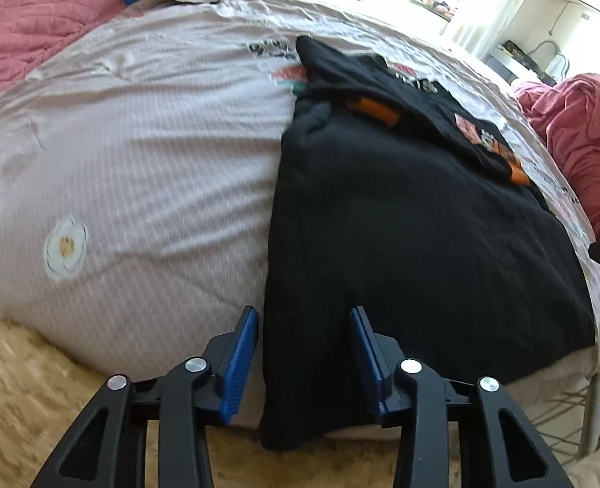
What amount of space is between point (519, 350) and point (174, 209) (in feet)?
0.844

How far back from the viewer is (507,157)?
303mm

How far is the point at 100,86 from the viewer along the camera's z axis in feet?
0.621

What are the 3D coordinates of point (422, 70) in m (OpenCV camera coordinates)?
(0.270, -0.387, 0.468)

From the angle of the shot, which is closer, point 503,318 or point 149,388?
point 149,388

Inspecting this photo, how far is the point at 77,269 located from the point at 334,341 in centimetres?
13.7

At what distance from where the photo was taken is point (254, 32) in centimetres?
33.4

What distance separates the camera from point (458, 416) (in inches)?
2.38

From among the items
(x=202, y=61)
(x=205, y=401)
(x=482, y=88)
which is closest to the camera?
(x=205, y=401)

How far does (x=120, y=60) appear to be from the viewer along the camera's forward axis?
22.5cm

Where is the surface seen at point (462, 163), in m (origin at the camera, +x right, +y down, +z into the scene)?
(0.173, -0.087, 0.243)

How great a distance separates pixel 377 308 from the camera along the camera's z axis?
131mm

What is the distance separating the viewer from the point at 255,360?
116mm

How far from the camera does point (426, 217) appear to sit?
170 mm

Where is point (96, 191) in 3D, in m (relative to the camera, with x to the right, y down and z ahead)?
(-0.121, -0.032, 0.126)

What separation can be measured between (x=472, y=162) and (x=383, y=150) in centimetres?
15.5

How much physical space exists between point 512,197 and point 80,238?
0.392 meters

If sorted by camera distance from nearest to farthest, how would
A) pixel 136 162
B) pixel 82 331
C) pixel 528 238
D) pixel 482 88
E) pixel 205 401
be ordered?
pixel 205 401, pixel 82 331, pixel 136 162, pixel 528 238, pixel 482 88

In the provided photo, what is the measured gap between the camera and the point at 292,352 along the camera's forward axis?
111 millimetres

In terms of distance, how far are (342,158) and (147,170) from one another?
0.398 ft

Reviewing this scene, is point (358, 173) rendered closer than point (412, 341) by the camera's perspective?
No

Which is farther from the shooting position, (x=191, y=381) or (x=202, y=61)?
(x=202, y=61)

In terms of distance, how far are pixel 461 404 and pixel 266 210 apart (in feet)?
0.420
